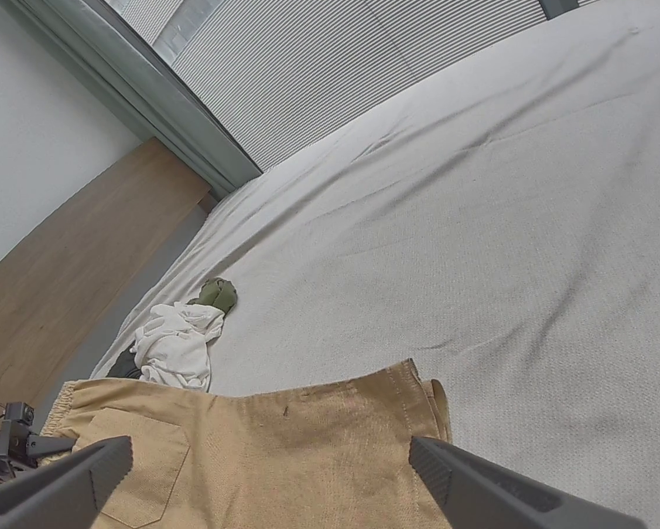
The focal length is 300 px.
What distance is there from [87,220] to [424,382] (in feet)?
3.942

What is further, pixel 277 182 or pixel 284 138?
pixel 284 138

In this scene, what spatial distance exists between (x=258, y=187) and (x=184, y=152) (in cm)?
47.5

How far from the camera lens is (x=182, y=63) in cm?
111.1

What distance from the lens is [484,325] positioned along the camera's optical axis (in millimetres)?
227

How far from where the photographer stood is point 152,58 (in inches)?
42.27

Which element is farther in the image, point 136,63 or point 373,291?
point 136,63

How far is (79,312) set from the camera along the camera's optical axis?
0.774 meters

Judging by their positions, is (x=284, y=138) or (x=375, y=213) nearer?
(x=375, y=213)

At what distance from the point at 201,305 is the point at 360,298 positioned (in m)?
0.314

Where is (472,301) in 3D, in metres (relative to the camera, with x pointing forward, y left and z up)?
(0.250, -0.121, -0.029)

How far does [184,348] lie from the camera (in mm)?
410

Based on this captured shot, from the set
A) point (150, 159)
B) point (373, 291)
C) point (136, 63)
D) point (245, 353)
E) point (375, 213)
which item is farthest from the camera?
point (150, 159)

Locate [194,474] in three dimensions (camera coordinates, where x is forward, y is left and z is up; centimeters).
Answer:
(23.4, 12.4, -20.5)

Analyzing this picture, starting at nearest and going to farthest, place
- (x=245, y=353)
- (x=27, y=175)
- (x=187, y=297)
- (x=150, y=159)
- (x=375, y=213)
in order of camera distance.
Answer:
1. (x=245, y=353)
2. (x=375, y=213)
3. (x=187, y=297)
4. (x=27, y=175)
5. (x=150, y=159)

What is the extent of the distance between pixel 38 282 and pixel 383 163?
1.064 m

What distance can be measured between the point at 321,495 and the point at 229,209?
1089 mm

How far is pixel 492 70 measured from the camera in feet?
2.006

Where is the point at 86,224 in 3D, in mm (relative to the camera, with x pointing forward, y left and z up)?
(884, 879, 166)

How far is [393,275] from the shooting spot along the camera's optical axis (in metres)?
0.333

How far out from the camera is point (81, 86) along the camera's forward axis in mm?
1032

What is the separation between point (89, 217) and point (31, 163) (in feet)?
1.158

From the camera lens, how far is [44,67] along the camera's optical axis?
0.881 metres
